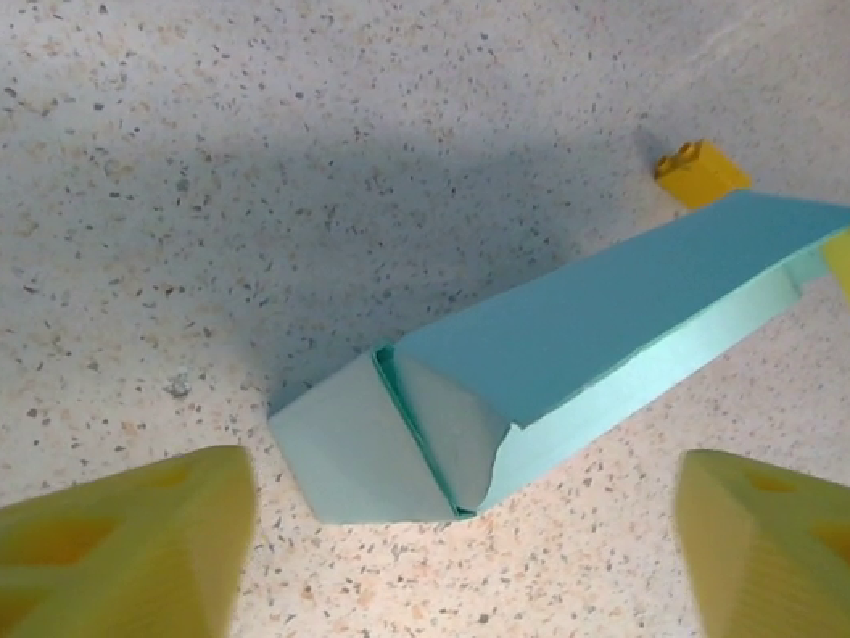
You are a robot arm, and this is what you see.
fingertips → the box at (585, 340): 0.052 m
